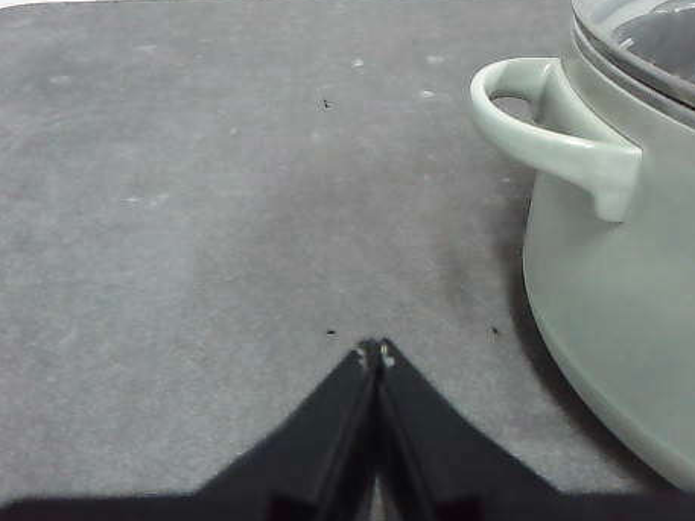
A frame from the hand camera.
Q1. What's the 3D distance point <82, 132> to point <672, 63>, in centimetres?
A1. 37.0

Q2. Which is further off, point <425, 161> or point <76, 116>?
A2. point <76, 116>

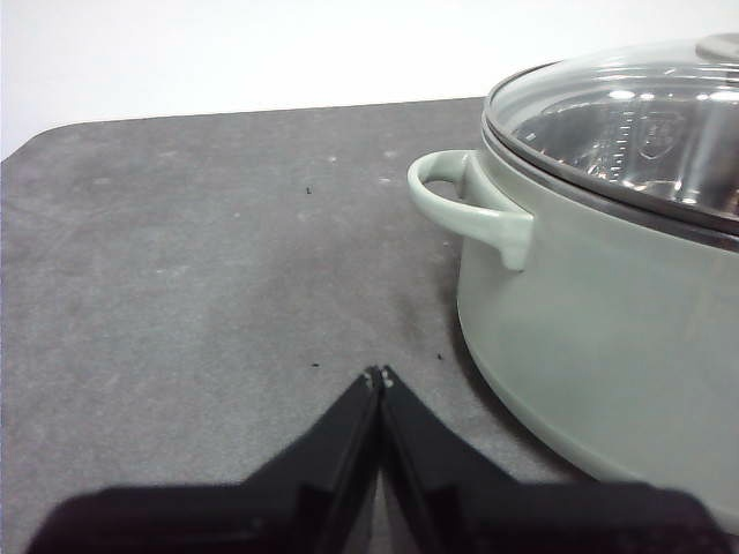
Q3. What's the 3D distance point <456, 375> to point <292, 423>, in centimetres?
A3. 9.4

Q4. Which is further off, point <161, 60> or point <292, 423>?
A4. point <161, 60>

